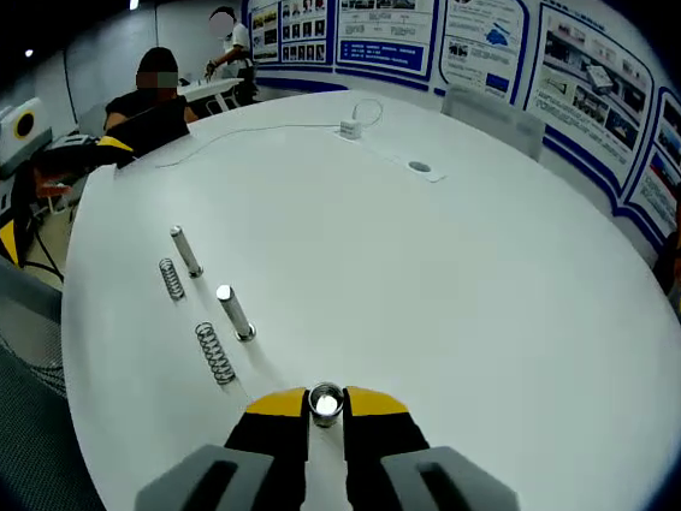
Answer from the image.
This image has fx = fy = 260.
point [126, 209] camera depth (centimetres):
30.6
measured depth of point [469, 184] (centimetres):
39.8
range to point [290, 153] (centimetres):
42.5
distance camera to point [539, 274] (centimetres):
25.7
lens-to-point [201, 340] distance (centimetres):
17.0
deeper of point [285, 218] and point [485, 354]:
point [285, 218]
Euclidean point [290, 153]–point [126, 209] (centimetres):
30.7
